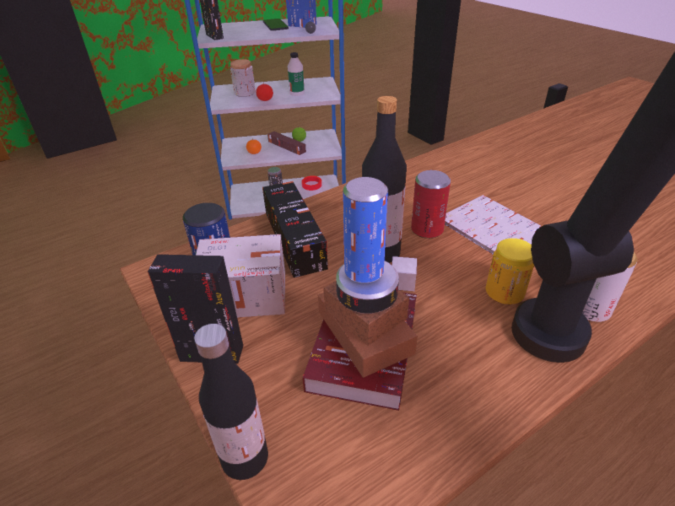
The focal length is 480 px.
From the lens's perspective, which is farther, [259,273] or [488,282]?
[488,282]

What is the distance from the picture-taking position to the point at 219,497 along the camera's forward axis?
120.2 cm

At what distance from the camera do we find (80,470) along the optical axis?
126.5 centimetres

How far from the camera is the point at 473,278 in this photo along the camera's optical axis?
863mm

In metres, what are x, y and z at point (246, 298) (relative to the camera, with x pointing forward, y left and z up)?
(0.775, 0.147, -0.073)

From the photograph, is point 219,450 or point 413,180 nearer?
point 219,450

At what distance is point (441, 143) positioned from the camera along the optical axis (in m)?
2.69

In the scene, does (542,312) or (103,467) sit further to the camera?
(103,467)

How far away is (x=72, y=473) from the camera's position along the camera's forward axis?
4.130 feet

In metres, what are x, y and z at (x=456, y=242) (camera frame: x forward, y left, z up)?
(0.947, -0.236, 0.021)

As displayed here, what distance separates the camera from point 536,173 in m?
1.15

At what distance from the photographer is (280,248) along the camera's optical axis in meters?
0.81

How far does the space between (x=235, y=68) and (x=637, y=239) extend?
1526mm

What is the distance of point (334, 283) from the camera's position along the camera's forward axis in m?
0.69

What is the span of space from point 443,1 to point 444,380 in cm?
208.5

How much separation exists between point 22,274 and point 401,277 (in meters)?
1.73

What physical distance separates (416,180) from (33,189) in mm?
2258
